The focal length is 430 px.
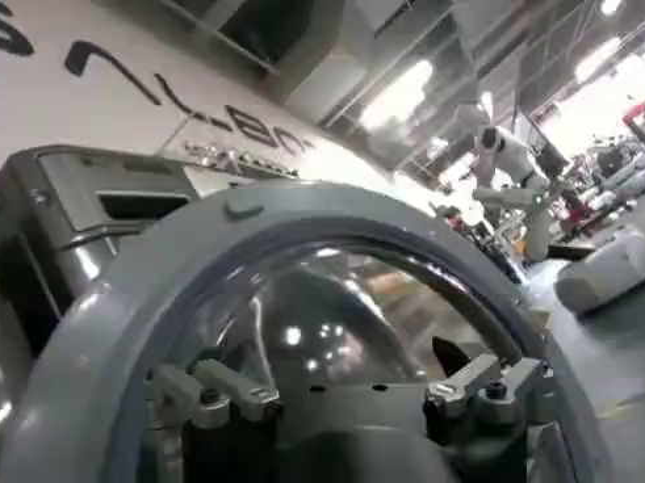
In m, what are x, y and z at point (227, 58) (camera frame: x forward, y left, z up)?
(4.004, 0.879, 1.701)

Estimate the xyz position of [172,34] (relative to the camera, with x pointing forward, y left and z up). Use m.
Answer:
(3.269, 1.140, 1.573)

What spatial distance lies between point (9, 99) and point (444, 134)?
18.639ft

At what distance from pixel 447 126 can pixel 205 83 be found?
414.7 centimetres

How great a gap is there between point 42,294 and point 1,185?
0.418 ft

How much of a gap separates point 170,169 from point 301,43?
169.61 inches

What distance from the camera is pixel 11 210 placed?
1.442 feet

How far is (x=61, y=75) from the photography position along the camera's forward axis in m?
1.850

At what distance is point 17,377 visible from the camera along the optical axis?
0.319 meters

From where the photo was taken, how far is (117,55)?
7.792 ft

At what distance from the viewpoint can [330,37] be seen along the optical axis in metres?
4.306

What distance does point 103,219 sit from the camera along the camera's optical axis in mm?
459

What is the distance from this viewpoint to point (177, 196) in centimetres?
58.6

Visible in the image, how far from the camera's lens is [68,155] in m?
0.478

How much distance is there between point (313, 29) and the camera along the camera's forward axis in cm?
439.6

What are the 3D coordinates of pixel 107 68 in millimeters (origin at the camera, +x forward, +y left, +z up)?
(2192, 1101, 883)
